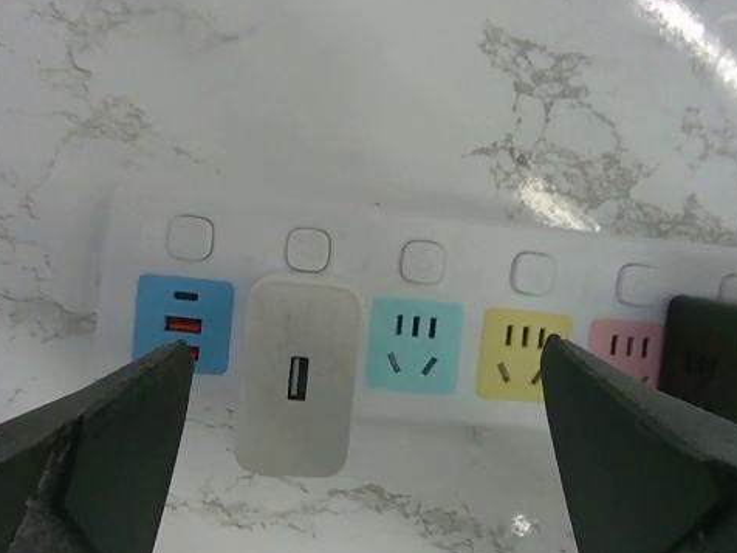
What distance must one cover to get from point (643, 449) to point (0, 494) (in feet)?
0.297

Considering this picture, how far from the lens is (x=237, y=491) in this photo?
251 millimetres

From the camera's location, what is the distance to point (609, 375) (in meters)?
0.117

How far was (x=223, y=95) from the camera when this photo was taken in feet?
0.800

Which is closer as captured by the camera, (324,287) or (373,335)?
(324,287)

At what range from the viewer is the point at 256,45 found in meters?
0.244

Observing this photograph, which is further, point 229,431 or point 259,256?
point 229,431

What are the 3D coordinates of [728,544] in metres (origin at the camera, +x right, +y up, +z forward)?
(0.043, -0.032, 0.072)

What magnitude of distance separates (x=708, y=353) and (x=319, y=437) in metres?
0.134

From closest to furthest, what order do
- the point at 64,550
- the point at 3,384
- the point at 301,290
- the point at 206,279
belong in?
the point at 64,550
the point at 301,290
the point at 206,279
the point at 3,384

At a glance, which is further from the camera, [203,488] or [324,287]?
[203,488]

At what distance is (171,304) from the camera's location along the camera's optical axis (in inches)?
8.48

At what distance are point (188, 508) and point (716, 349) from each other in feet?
0.686

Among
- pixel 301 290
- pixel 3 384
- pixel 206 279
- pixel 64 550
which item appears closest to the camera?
pixel 64 550

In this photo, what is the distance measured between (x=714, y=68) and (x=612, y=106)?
4.9 centimetres

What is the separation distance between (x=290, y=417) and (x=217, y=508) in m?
0.110

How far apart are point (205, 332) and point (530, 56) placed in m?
0.173

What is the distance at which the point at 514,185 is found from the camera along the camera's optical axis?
10.04 inches

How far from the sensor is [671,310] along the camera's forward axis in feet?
0.747

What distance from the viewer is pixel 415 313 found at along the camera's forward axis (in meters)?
0.224

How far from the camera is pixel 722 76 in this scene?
26.1 cm

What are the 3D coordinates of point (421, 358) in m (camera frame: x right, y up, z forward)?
(0.020, -0.030, 0.224)

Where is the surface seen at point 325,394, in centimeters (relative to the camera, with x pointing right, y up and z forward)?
(-1.2, -3.2, 16.7)
